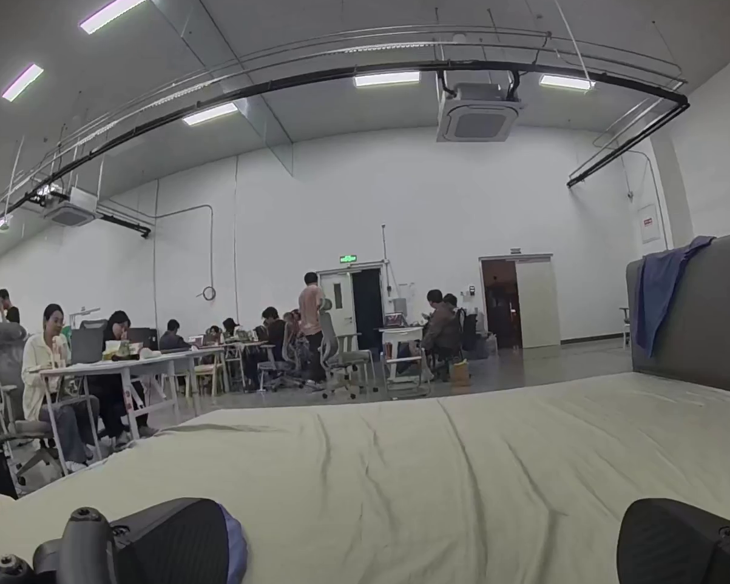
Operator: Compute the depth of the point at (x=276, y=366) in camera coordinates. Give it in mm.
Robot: roughly 4819 millimeters
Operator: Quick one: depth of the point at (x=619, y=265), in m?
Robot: roughly 6.593 meters
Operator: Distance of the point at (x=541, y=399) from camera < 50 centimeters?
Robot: no
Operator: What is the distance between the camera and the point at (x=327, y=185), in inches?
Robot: roughly 301.7 inches
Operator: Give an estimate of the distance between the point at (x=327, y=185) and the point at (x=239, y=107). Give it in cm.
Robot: roughly 282.7 centimeters
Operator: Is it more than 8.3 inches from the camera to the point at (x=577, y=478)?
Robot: yes
